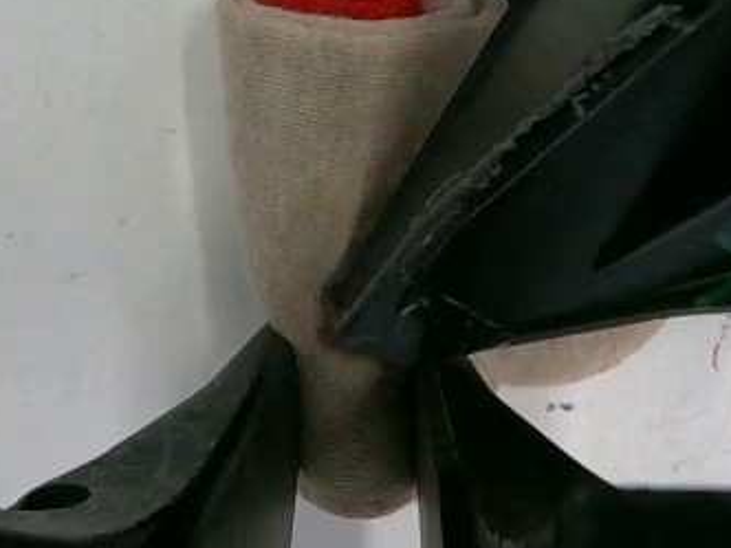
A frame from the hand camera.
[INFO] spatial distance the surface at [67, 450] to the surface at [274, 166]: 0.085 meters.
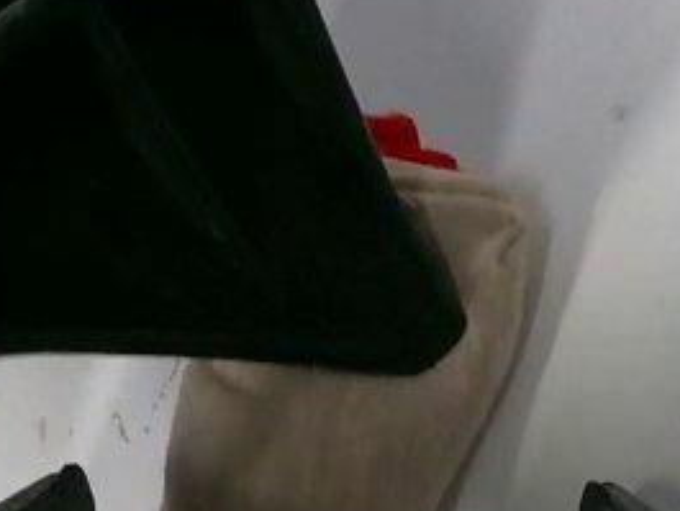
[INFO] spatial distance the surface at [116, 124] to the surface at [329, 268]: 0.037 meters.
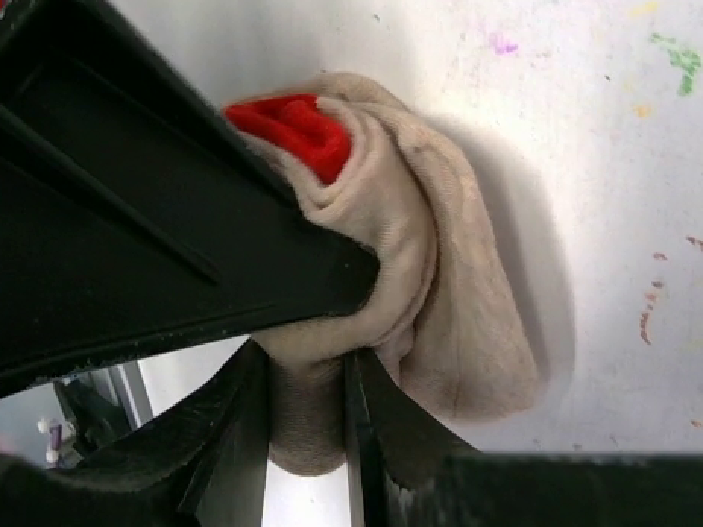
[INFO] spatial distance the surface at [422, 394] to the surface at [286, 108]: 0.071 meters.
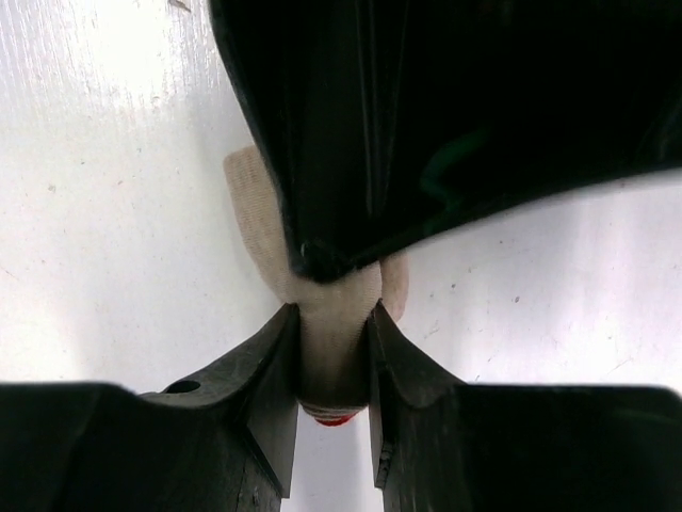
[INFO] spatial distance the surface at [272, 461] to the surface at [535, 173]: 0.076 meters.
